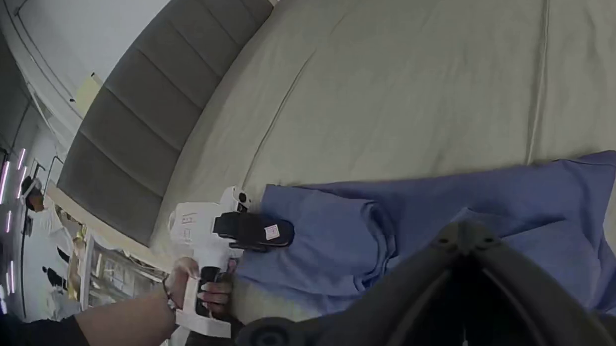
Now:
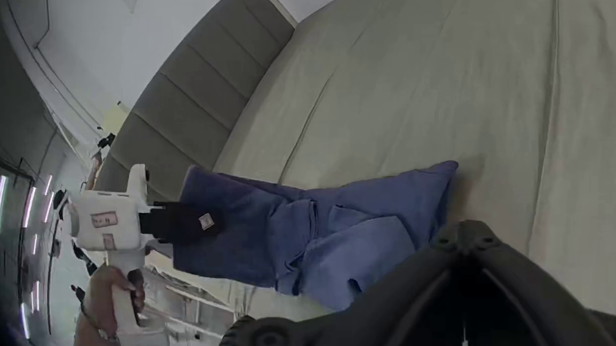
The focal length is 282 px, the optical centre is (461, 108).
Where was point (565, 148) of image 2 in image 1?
[549, 153]
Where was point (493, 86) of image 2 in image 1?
[477, 83]
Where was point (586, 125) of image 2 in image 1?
[571, 131]
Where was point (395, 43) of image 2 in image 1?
[377, 31]
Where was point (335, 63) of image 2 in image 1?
[313, 47]
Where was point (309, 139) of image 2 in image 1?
[283, 124]
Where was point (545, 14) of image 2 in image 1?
[534, 14]
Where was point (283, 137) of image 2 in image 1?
[255, 120]
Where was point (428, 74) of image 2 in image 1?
[410, 65]
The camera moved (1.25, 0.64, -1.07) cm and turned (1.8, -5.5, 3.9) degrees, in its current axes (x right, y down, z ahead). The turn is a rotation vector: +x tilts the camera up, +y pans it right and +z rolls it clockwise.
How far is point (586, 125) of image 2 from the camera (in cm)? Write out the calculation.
Match in image 1: (571, 131)
Lens distortion: too large to triangulate
Depth by eye ≈ 28.6 cm
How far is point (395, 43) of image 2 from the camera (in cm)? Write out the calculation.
Match in image 1: (377, 31)
Lens distortion: small
With the camera's turn undone = (377, 31) rotated by (-1.8, 5.5, -3.9) degrees = (402, 47)
Parallax in x = 402 - 395 = 7 px, too small to triangulate
Depth by eye ≈ 57.1 cm
